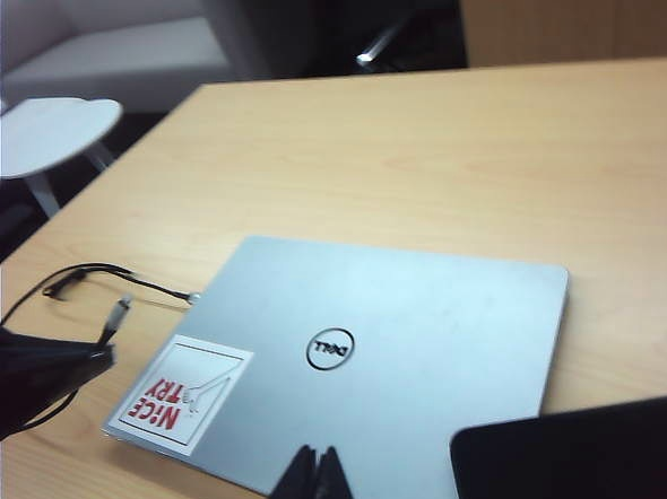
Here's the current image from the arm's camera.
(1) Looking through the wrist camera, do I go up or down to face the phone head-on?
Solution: The gripper should go down.
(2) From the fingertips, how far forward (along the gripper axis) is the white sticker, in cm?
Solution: Roughly 22.0 centimeters ahead of the tips.
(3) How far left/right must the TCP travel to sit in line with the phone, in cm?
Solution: Probably 15.4 centimeters right.
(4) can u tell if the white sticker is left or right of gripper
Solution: My answer: left.
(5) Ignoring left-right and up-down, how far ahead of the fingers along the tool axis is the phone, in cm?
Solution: Something like 12.9 centimeters.
